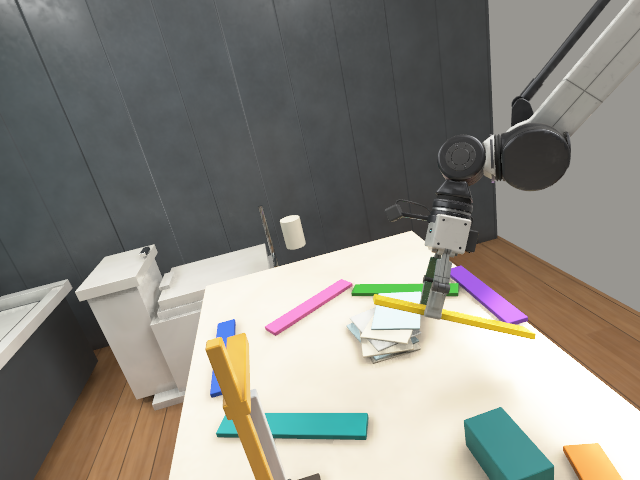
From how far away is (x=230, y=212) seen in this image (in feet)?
7.879

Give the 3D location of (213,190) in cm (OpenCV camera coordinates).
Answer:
(-63.4, -29.5, 233.8)

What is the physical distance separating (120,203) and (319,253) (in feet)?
4.045

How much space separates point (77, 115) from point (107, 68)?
297mm

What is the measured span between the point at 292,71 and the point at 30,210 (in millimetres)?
1655

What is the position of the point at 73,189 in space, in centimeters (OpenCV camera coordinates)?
(-137.7, -28.2, 219.6)

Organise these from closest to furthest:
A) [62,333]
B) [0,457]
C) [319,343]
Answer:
[319,343]
[0,457]
[62,333]

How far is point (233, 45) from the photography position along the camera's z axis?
6.890 ft

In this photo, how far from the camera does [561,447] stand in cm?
53.8

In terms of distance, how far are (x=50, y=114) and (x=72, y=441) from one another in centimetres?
162.9

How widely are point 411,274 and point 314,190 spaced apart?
1.482 metres

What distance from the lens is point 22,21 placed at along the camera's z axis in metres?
1.901

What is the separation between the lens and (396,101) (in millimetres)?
2358

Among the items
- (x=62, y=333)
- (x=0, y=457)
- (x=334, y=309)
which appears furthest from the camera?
(x=62, y=333)

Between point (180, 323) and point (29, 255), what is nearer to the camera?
point (180, 323)

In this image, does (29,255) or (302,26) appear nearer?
(302,26)

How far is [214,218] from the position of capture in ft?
7.861

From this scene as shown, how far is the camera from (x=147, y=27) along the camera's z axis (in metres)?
2.002

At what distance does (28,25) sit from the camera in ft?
6.267

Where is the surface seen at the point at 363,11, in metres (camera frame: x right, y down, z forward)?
(0.239, -1.256, 2.160)

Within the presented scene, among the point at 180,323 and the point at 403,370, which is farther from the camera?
the point at 180,323

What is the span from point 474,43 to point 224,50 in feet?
4.762

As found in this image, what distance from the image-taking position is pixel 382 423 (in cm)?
63.4
